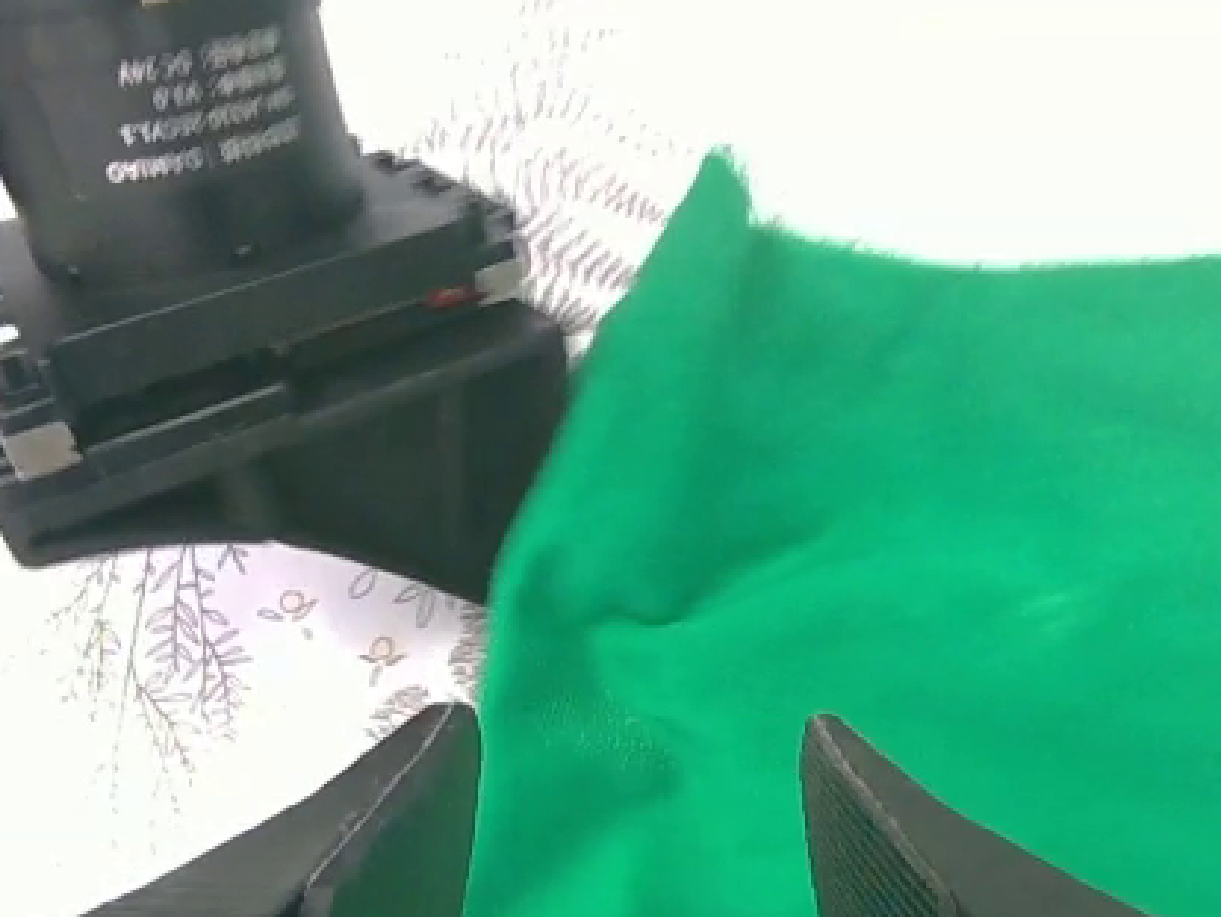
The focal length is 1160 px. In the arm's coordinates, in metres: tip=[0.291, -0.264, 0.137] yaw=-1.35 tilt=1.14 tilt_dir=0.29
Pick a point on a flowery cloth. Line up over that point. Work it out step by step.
Flowery cloth: at (1066, 69)
Spot straight below the gripper: (697, 792)
Error right in the picture ≈ 0.095 m
Error up in the picture ≈ 0.188 m
Picture right, in the arm's axes = (cos(yaw), sin(yaw)) = (cos(-1.35), sin(-1.35)) = (0.219, -0.976)
Picture up, in the arm's axes = (-sin(yaw), cos(yaw)) = (0.976, 0.219)
Move = error right * picture right + error up * picture up = 0.095 * (0.219, -0.976) + 0.188 * (0.976, 0.219) = (0.204, -0.052) m
Goal = tip + move = (0.291, -0.264) + (0.204, -0.052) = (0.495, -0.316) m
Length of the move = sqrt(0.204^2 + (-0.052)^2) = 0.211 m
Already lined up (within 0.02 m)? 0.211 >= 0.02, so no
